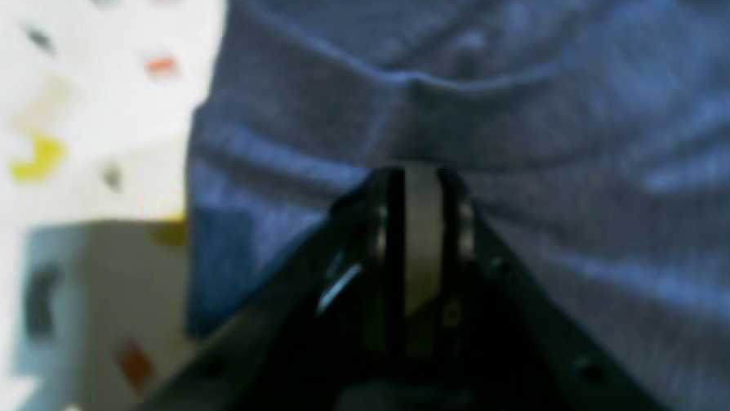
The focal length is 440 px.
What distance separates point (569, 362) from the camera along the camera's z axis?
62 mm

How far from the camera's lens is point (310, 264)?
8.9 cm

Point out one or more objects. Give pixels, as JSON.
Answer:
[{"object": "cloth", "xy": [449, 123]}]

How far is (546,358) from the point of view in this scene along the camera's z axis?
6.2 centimetres

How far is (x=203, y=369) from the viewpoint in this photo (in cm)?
6.5

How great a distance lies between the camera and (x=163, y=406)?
58 millimetres

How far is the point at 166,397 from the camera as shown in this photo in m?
0.06

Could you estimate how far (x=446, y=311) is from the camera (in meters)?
0.10

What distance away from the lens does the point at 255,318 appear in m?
0.07

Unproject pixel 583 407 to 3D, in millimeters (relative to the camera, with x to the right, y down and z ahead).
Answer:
(28, 26, 53)
